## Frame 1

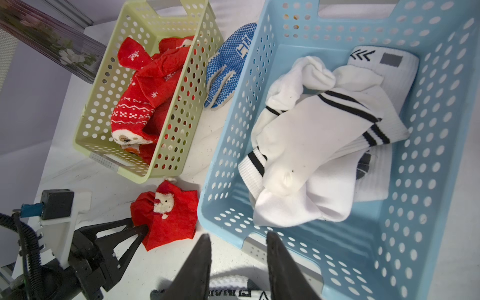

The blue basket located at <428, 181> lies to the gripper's right.
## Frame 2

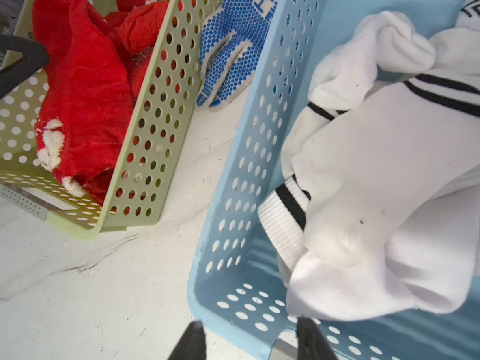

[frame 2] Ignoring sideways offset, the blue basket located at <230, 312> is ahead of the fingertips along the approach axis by 64 millimeters.
